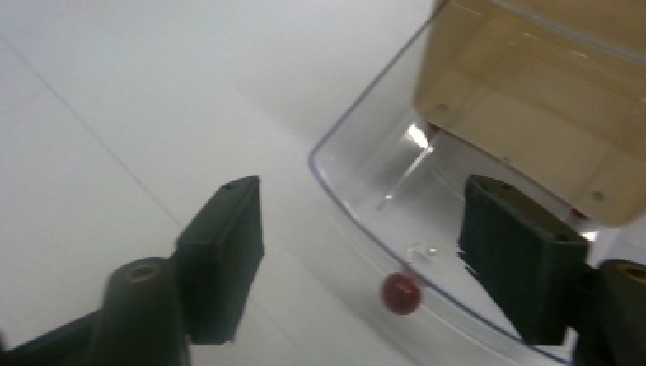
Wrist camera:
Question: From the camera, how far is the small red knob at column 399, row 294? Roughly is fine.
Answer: roughly 0.14 m

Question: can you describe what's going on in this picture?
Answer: a gripper with two dark fingers is held over a pale, whitish surface. to the right there's a see-through plastic container with a round red piece on its front, and a tan part sits behind it at the top right. the image is a bit blurry.

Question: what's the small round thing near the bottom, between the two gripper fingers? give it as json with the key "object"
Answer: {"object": "red knob"}

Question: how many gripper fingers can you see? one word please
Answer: two

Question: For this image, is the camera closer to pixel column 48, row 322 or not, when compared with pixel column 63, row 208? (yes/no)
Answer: yes

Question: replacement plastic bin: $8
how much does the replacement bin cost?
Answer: it costs $8

